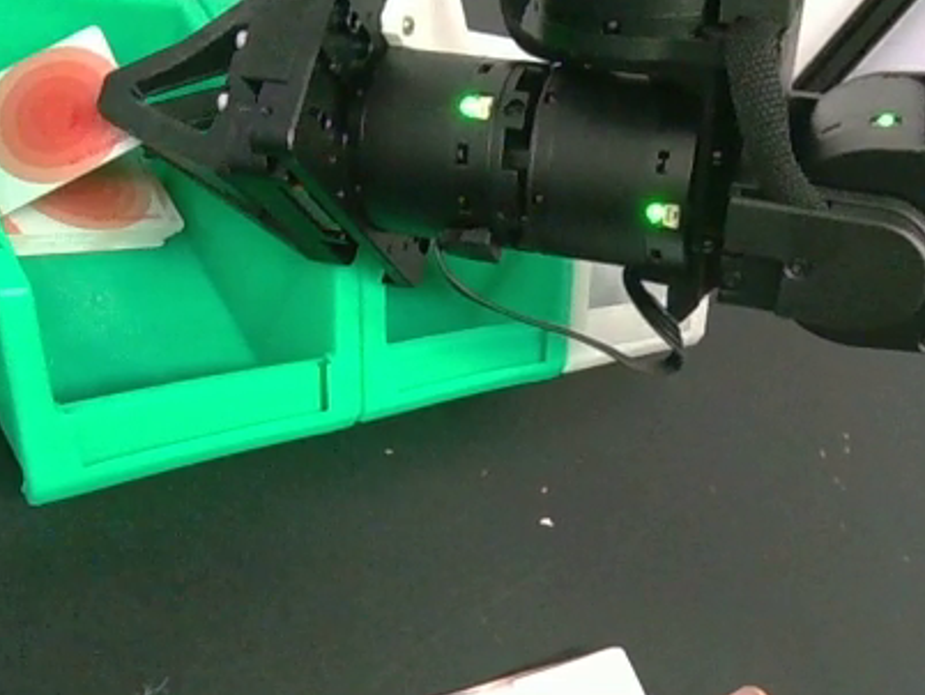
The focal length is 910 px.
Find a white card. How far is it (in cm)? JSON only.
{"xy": [33, 132], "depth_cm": 31.3}
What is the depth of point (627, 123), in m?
0.239
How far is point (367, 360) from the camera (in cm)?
34.2
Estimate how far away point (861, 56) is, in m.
0.919
